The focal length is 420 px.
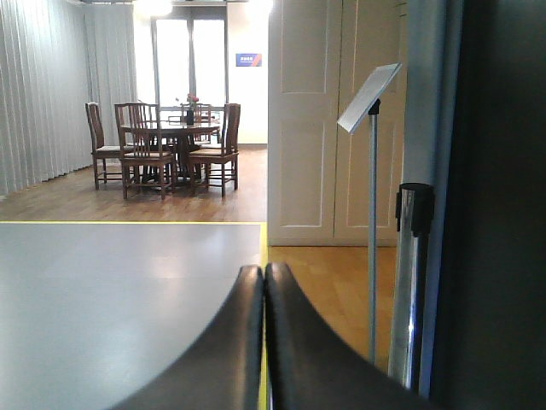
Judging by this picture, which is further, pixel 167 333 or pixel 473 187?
pixel 167 333

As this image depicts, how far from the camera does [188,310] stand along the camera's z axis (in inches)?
82.69

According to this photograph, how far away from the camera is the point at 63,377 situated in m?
1.654

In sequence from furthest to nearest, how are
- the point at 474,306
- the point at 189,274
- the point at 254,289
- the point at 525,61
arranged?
the point at 189,274 > the point at 474,306 > the point at 525,61 > the point at 254,289

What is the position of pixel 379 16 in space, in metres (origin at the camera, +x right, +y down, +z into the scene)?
(0.667, -1.008, 2.511)

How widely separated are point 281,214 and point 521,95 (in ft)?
6.870

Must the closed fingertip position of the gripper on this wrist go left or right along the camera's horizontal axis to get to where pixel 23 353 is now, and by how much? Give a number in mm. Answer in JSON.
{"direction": "left", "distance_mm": 1027}

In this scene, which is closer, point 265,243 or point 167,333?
point 167,333

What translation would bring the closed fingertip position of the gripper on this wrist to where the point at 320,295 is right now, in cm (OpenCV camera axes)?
(28.7, 53.1, 211.0)

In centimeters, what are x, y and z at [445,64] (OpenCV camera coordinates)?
(35.3, -24.2, 83.8)

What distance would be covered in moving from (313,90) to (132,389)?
73.50 inches

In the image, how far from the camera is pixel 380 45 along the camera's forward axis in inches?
100.28

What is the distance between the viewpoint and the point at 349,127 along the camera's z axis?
1.132 meters

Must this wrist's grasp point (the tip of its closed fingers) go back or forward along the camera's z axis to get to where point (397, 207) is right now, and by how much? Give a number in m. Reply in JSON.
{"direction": "forward", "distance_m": 0.766}

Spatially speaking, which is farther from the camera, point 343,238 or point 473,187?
point 343,238

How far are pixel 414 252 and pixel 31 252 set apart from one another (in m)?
2.796

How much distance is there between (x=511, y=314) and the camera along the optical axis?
744 millimetres

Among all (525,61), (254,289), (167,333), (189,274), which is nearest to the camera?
(254,289)

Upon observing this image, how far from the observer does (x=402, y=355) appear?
0.953 metres

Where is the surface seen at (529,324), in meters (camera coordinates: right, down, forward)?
(0.469, 0.242, 0.764)

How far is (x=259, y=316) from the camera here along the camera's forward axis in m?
0.091

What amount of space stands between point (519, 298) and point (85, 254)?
2.673 m

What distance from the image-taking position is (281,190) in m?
2.771

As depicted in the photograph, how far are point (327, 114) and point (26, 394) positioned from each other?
6.762 feet

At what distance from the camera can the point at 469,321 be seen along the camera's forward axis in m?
0.979

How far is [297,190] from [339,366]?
270.7 cm

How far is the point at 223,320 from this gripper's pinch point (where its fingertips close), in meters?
0.034
